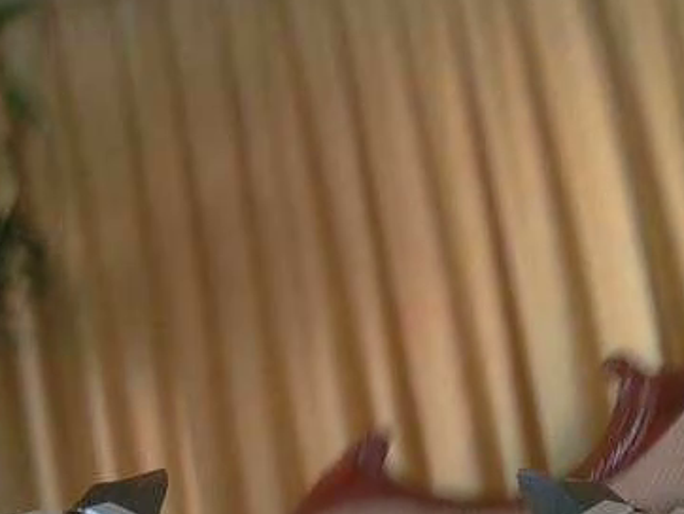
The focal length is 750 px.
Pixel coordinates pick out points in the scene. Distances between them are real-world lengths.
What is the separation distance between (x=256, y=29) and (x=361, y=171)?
1.832 ft

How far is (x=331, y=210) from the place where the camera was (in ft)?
7.454

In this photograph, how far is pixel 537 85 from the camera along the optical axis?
2.272 metres

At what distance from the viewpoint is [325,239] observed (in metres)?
2.263

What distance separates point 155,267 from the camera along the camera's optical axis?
2.292m

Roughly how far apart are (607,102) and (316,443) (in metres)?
1.315

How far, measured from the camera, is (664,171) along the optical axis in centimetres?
224.0

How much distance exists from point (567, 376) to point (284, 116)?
3.769 ft

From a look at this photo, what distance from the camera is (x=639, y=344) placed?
210.4cm

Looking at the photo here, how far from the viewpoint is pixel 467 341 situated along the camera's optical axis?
219.7cm

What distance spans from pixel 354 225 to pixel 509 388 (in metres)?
0.662

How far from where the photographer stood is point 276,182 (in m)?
2.295

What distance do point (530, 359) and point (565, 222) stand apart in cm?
41.6

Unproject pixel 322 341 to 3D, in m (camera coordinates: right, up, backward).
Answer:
(-0.060, -0.253, -2.232)

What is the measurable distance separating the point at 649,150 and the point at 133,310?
1.621 m

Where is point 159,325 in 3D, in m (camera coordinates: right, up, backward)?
(-0.564, -0.213, -2.272)

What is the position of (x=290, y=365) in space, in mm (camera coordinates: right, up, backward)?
(-157, -329, -2234)

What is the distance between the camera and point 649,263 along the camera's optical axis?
217.1 centimetres
